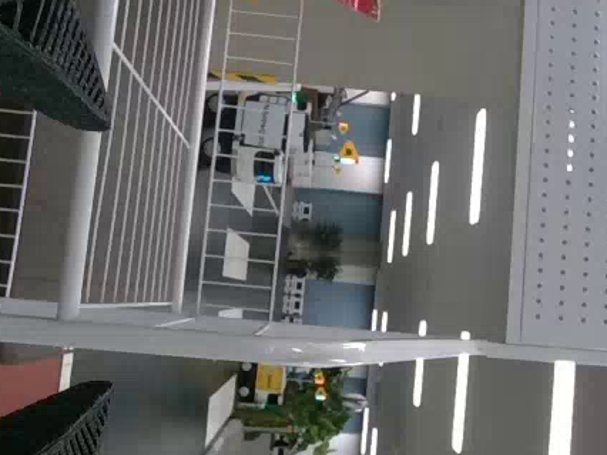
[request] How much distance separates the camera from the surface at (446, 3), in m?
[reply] 1.71
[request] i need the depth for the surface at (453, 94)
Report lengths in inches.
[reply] 94
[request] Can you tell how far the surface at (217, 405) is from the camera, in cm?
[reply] 671
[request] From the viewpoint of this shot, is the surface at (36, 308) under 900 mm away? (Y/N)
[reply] Y
